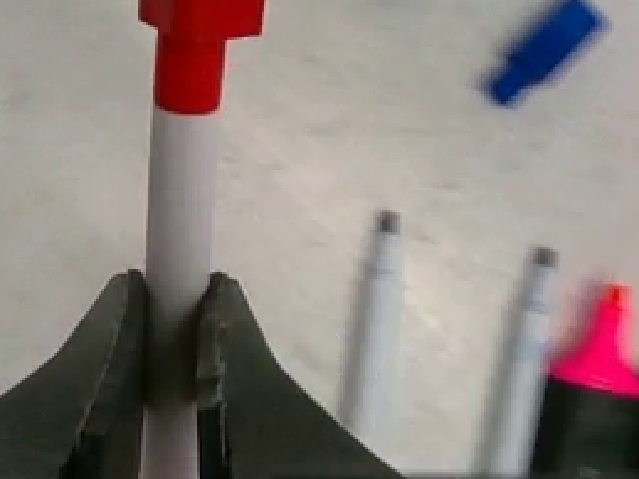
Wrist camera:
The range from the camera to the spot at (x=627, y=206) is 272 mm.
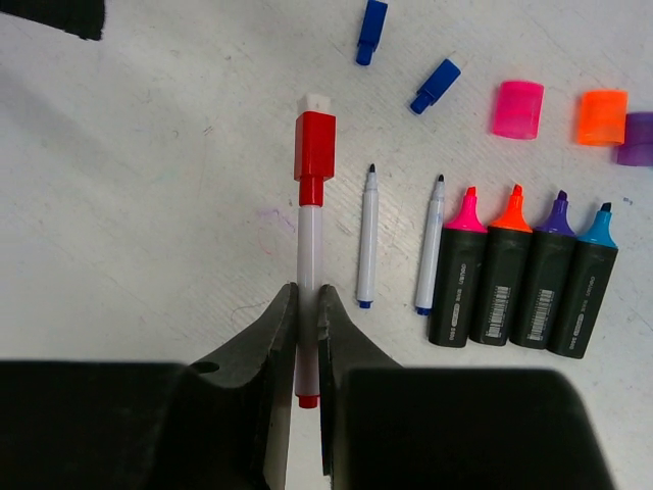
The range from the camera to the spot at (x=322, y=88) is 243 mm.
